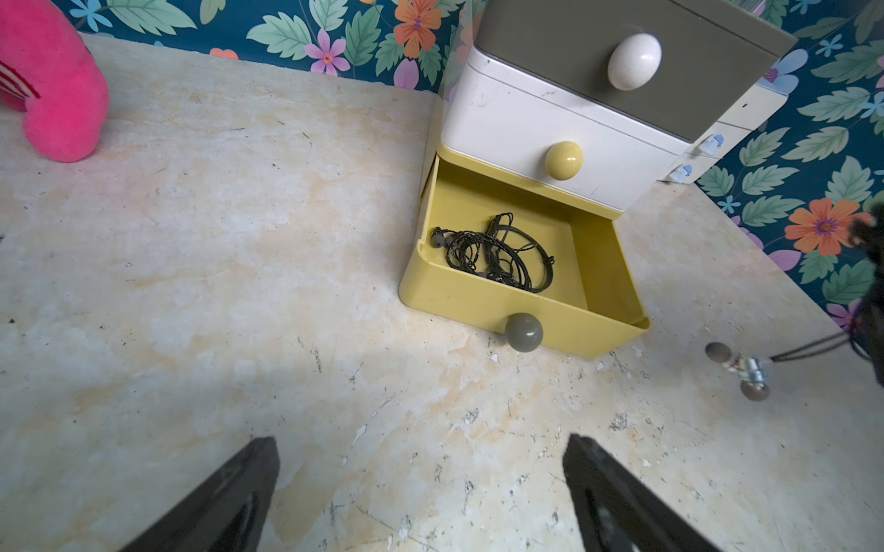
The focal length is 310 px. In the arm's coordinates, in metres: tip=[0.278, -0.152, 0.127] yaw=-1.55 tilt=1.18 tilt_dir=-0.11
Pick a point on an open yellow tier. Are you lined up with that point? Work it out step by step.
Open yellow tier: at (478, 301)
Spot straight below the gripper: (369, 499)
Error right in the picture: about 0.063 m
Error up in the picture: about 0.118 m
Picture right, in the arm's axes = (cos(yaw), sin(yaw)) = (cos(-1.55), sin(-1.55)) = (0.021, -1.000)
Picture up, in the arm's axes = (-sin(yaw), cos(yaw)) = (1.000, 0.021)
Move = error right * picture right + error up * picture up = 0.063 * (0.021, -1.000) + 0.118 * (1.000, 0.021) = (0.119, -0.061) m
New position = tip + move = (0.278, -0.152) + (0.119, -0.061) = (0.397, -0.213) m
Distance to move = sqrt(0.119^2 + (-0.061)^2) = 0.134 m
Lined up (within 0.02 m)? 0.134 >= 0.02, so no
